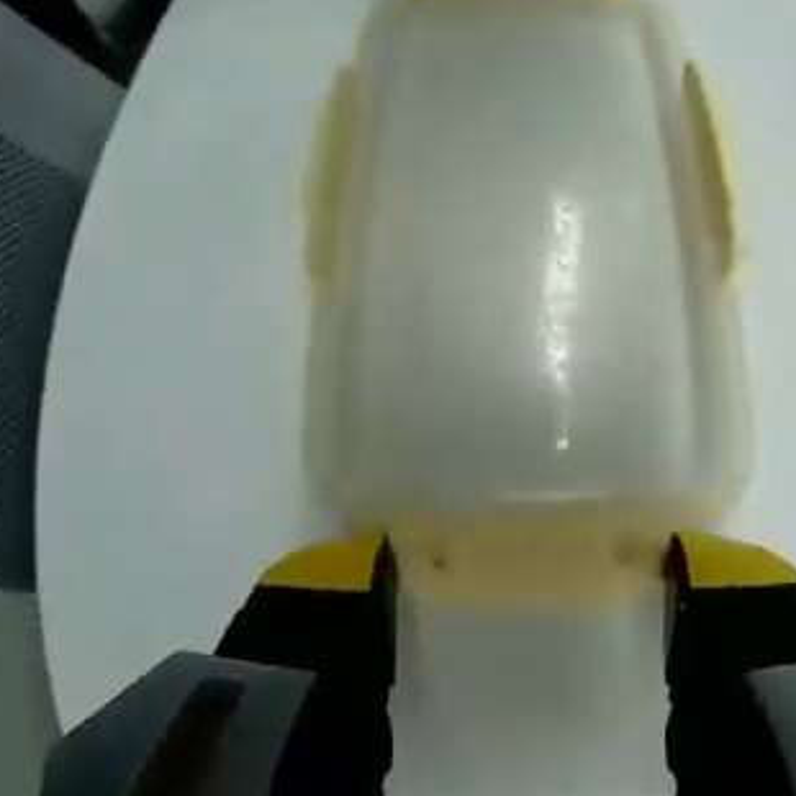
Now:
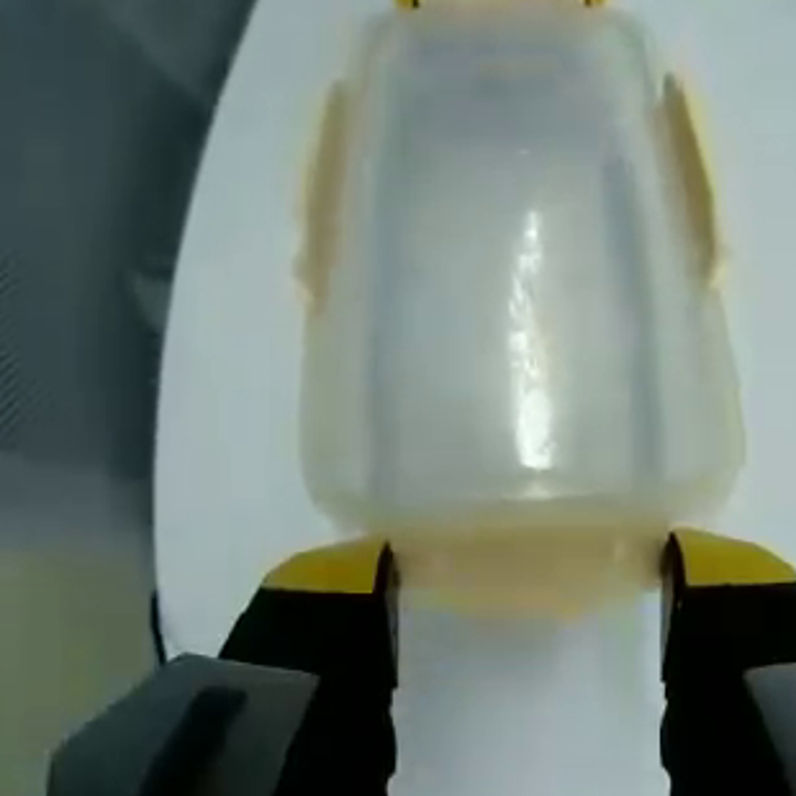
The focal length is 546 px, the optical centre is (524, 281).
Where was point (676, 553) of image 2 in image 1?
on the gripper
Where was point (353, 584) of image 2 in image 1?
on the gripper
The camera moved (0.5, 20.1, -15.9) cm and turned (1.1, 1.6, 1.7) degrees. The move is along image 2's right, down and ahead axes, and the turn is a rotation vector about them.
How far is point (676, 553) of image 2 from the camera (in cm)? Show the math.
Match in image 1: it moves with the camera, so can't triangulate
Depth by eye ≈ 9.6 cm
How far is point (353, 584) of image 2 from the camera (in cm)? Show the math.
Match in image 1: it moves with the camera, so can't triangulate
Depth by eye ≈ 8.3 cm
